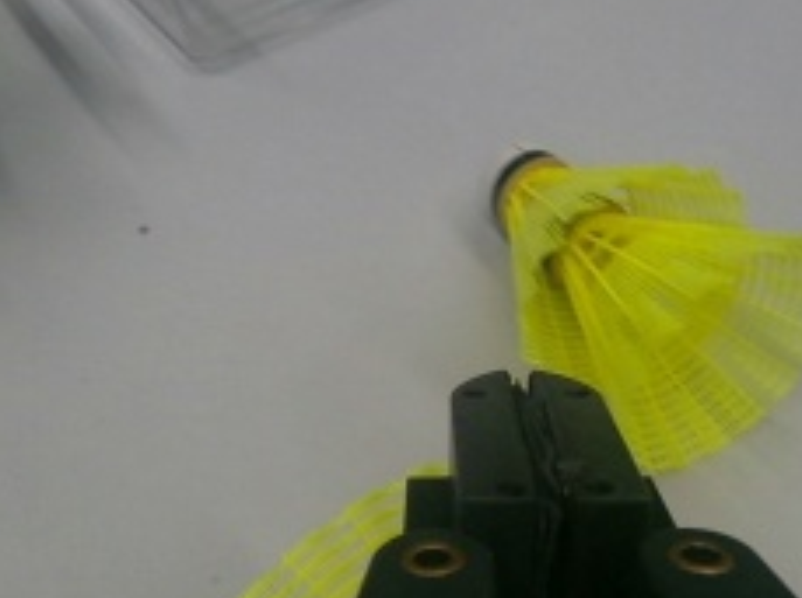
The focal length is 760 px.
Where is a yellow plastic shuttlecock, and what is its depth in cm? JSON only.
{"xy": [681, 305], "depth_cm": 19.5}
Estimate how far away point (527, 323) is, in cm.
19.3
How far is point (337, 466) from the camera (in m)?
0.196
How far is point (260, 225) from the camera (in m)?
0.245
